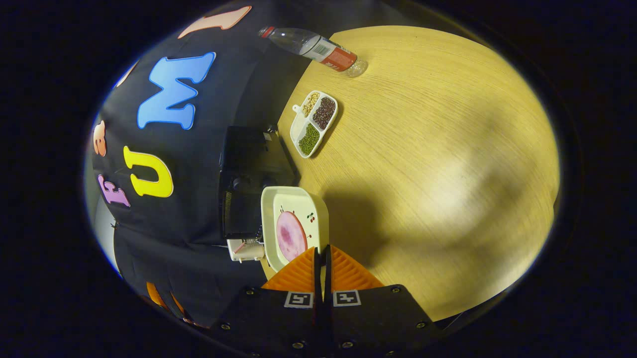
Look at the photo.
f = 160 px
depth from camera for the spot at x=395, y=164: In camera coordinates, the spot at x=395, y=164 has a depth of 18.8 centimeters.
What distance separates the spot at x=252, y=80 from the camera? The spot at x=252, y=80 is at a depth of 38.3 centimeters.
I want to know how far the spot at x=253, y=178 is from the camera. From the look of it, the spot at x=253, y=178 is 32.3 centimeters from the camera.
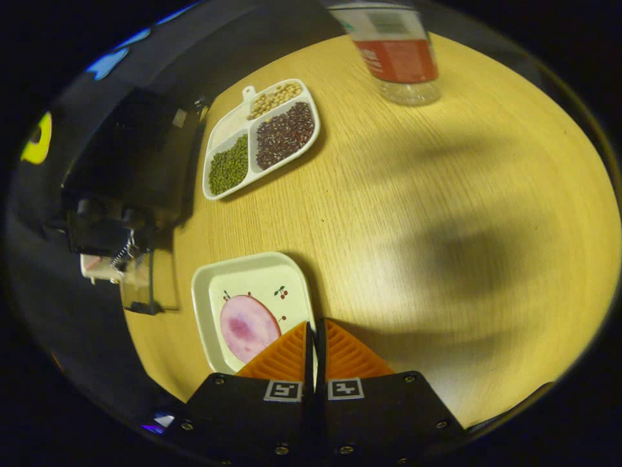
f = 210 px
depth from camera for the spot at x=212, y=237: In camera coordinates, the spot at x=212, y=237 has a depth of 21.5 centimeters.
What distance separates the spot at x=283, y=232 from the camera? The spot at x=283, y=232 is at a depth of 16.6 centimeters.
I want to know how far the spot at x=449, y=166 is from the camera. From the look of it, the spot at x=449, y=166 is 11.0 centimeters from the camera.
